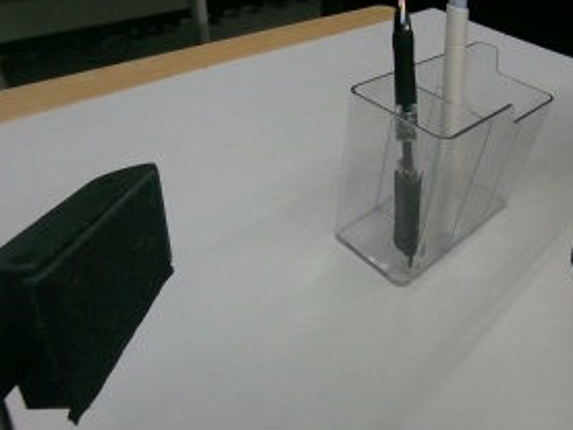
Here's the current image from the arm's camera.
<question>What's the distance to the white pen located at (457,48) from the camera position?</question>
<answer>About 254 mm.</answer>
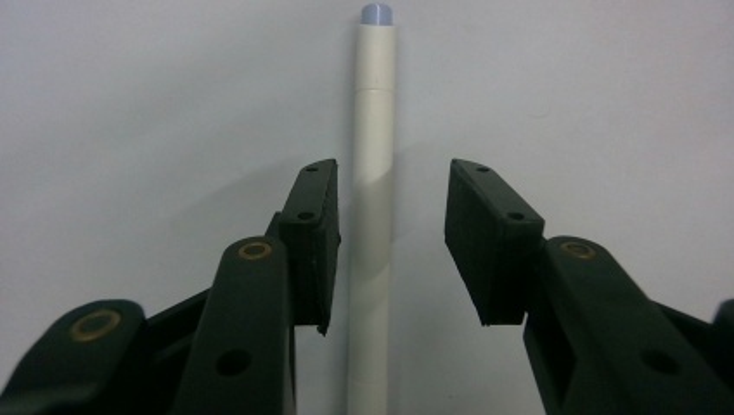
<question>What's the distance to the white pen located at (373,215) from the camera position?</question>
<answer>About 121 mm.</answer>
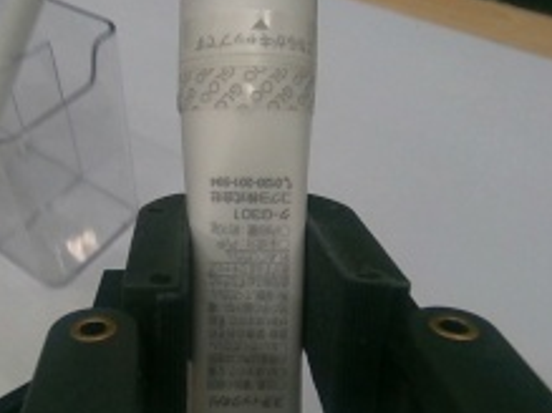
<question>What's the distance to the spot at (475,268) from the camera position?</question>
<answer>About 263 mm.</answer>
